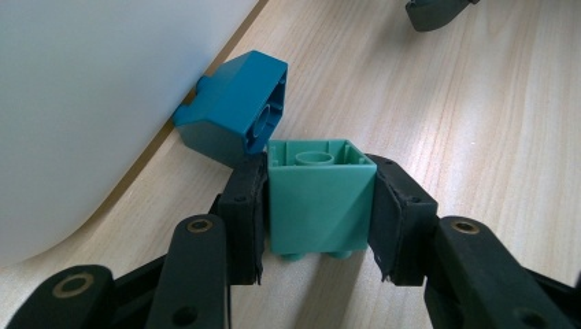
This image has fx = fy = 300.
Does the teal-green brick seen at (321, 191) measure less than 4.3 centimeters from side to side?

Yes

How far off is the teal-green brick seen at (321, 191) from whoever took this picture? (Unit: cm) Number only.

7.8

